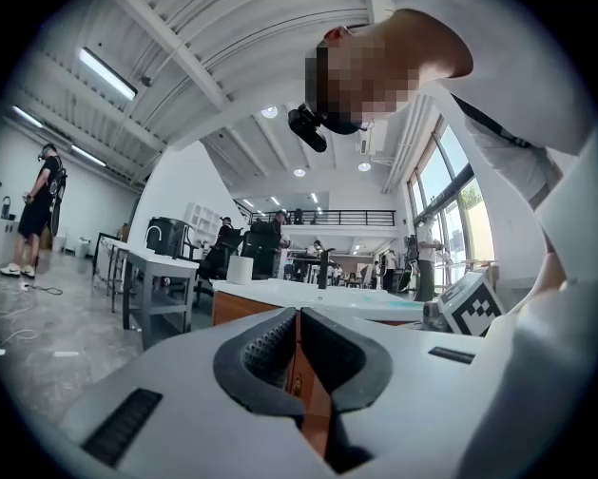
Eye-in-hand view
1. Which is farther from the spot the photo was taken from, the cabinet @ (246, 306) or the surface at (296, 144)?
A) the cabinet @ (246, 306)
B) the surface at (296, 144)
B)
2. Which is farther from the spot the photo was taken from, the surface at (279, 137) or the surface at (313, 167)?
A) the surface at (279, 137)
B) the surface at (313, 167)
B)
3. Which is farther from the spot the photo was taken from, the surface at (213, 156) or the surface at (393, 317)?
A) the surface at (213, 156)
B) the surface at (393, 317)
A)
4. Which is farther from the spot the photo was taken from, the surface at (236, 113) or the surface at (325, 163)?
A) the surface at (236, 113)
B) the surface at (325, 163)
B)
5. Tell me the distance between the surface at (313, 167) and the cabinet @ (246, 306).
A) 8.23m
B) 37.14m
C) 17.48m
A)
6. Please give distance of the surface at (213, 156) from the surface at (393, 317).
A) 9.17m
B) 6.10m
A)
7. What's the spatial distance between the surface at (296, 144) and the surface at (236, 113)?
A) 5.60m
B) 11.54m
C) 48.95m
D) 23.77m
A)
